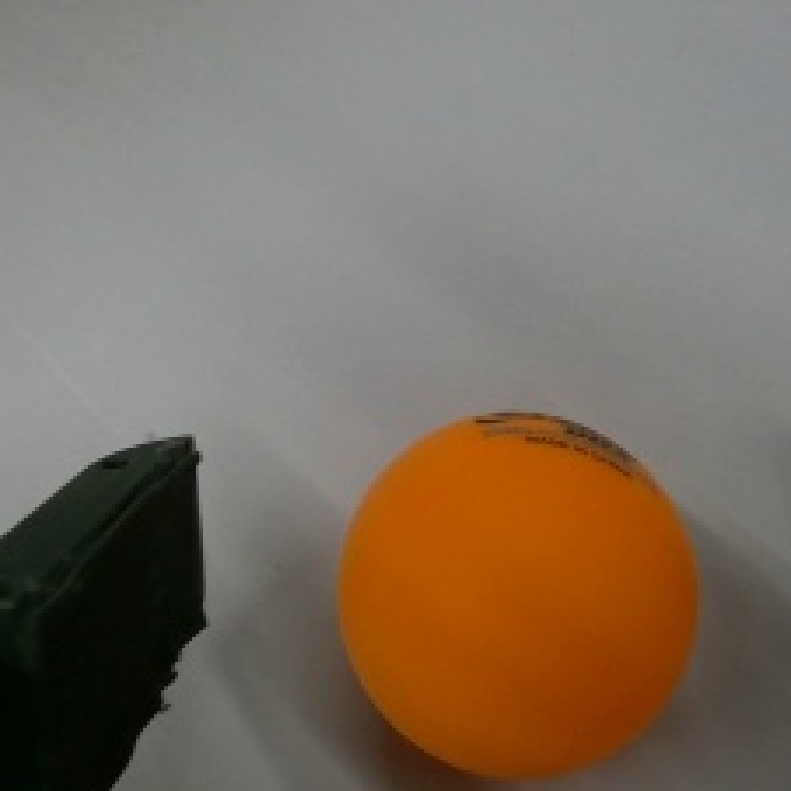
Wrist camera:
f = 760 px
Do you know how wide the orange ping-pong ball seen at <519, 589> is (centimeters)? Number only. 3.8
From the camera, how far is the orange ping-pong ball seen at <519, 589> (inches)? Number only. 2.9
